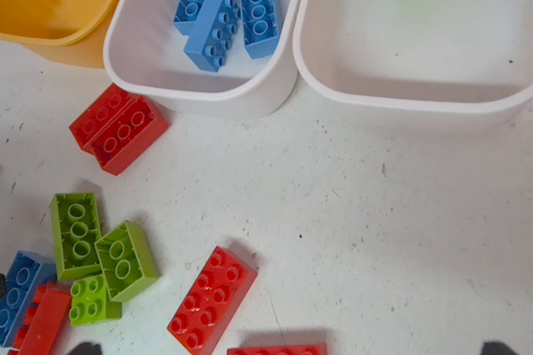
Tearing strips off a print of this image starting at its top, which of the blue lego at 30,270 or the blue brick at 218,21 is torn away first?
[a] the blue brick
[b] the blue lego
[a]
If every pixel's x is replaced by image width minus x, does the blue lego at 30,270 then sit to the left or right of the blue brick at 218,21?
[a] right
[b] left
[a]
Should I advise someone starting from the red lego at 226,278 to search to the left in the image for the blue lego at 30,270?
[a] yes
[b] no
[a]
